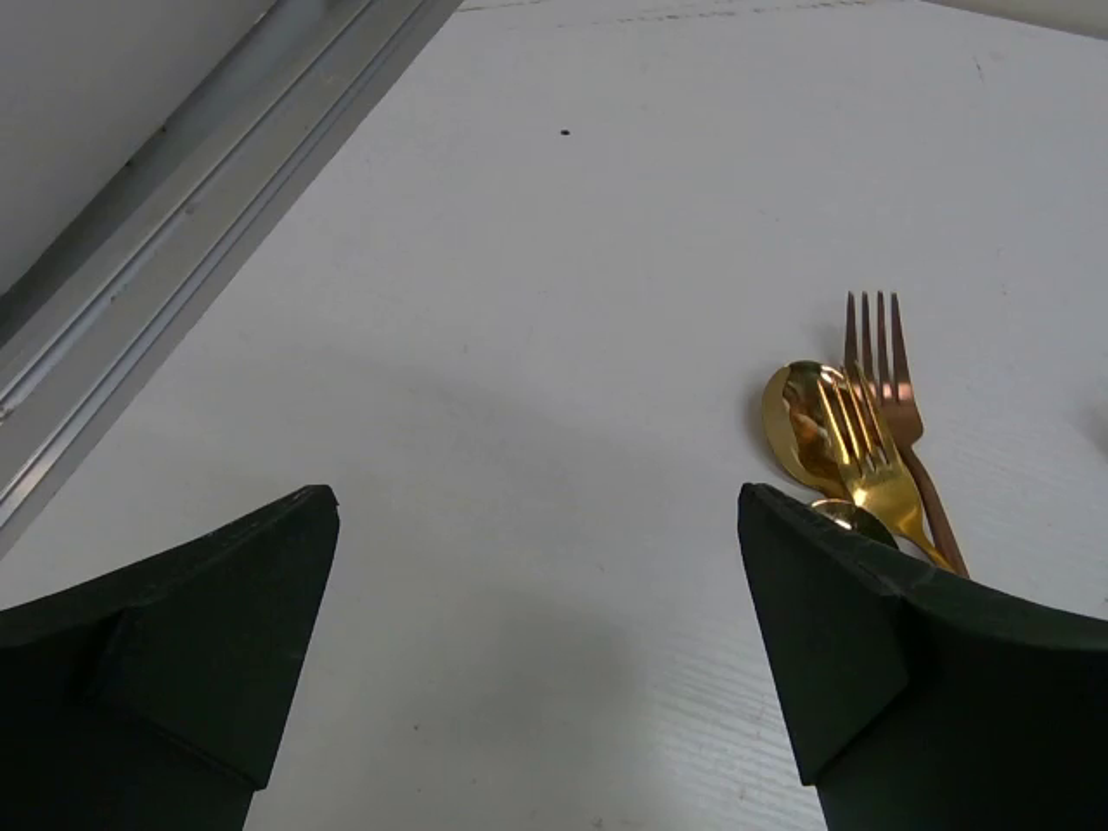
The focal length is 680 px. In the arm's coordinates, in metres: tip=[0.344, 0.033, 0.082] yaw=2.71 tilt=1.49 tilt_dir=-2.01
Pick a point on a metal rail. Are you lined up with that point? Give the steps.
Metal rail: at (189, 191)
Going straight down, the gripper lands at: (528, 606)
Offset right in the picture ~ -0.167 m
Offset up in the picture ~ 0.205 m
Picture right, in the arm's axes = (cos(yaw), sin(yaw)) = (cos(2.71), sin(2.71)) = (-0.908, 0.418)
Picture up, in the arm's axes = (-sin(yaw), cos(yaw)) = (-0.418, -0.908)
Move = offset right * picture right + offset up * picture up = -0.167 * (-0.908, 0.418) + 0.205 * (-0.418, -0.908) = (0.066, -0.256) m
Target = tip + move = (0.344, 0.033) + (0.066, -0.256) = (0.410, -0.223) m
Length of the move = sqrt(0.066**2 + (-0.256)**2) = 0.264 m
Lined up (within 0.02 m)? 0.264 >= 0.02, so no
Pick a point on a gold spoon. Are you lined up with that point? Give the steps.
Gold spoon: at (805, 425)
Going straight down, the gripper lands at: (528, 606)
Offset right in the picture ~ 0.093 m
Offset up in the picture ~ 0.057 m
Picture right, in the arm's axes = (cos(yaw), sin(yaw)) = (cos(2.71), sin(2.71)) = (-0.908, 0.418)
Picture up, in the arm's axes = (-sin(yaw), cos(yaw)) = (-0.418, -0.908)
Move = offset right * picture right + offset up * picture up = 0.093 * (-0.908, 0.418) + 0.057 * (-0.418, -0.908) = (-0.108, -0.013) m
Target = tip + move = (0.344, 0.033) + (-0.108, -0.013) = (0.236, 0.020) m
Length of the move = sqrt((-0.108)**2 + (-0.013)**2) = 0.109 m
Lined up (within 0.02 m)? 0.109 >= 0.02, so no
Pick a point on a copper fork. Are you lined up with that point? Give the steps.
Copper fork: at (904, 416)
Going straight down, the gripper lands at: (528, 606)
Offset right in the picture ~ 0.132 m
Offset up in the picture ~ 0.065 m
Picture right, in the arm's axes = (cos(yaw), sin(yaw)) = (cos(2.71), sin(2.71)) = (-0.908, 0.418)
Picture up, in the arm's axes = (-sin(yaw), cos(yaw)) = (-0.418, -0.908)
Move = offset right * picture right + offset up * picture up = 0.132 * (-0.908, 0.418) + 0.065 * (-0.418, -0.908) = (-0.147, -0.004) m
Target = tip + move = (0.344, 0.033) + (-0.147, -0.004) = (0.197, 0.029) m
Length of the move = sqrt((-0.147)**2 + (-0.004)**2) = 0.147 m
Lined up (within 0.02 m)? 0.147 >= 0.02, so no
